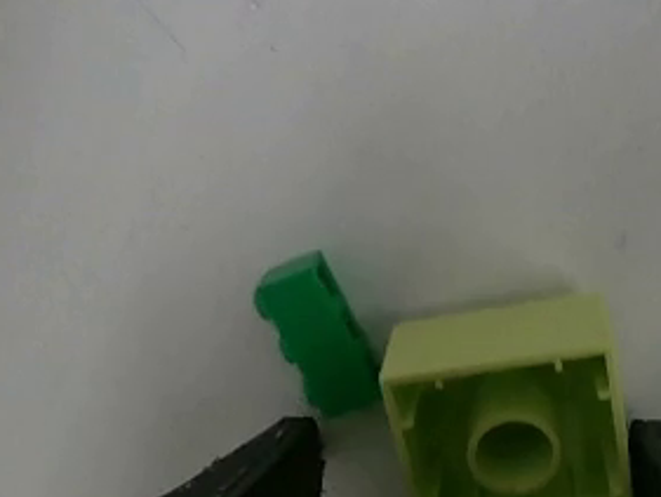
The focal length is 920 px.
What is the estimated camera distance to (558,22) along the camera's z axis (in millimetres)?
126

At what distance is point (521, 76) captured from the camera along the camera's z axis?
0.424 ft

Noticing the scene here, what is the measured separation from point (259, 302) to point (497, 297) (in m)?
0.036

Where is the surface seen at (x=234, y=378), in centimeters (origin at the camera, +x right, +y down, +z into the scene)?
(-1.5, 2.1, 15.2)

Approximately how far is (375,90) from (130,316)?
0.053 metres

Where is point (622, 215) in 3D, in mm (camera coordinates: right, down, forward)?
(43, -5, 133)

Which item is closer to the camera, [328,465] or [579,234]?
[579,234]

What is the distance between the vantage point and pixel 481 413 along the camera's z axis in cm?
12.6

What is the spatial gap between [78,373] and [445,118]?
0.072 m

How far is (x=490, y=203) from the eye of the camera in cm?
13.6

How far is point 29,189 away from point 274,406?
1.92 inches

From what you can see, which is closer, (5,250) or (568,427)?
(568,427)

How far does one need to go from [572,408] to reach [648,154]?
0.038 meters

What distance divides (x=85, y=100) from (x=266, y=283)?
3.6 cm

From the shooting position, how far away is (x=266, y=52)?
134 millimetres

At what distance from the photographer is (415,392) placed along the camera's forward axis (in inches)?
5.00

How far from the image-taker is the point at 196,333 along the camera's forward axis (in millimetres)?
150

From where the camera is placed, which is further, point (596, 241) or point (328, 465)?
point (328, 465)

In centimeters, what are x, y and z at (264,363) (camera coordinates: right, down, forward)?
(-1.0, 1.8, 15.0)

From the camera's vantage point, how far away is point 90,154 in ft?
0.471

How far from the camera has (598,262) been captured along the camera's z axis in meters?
0.136
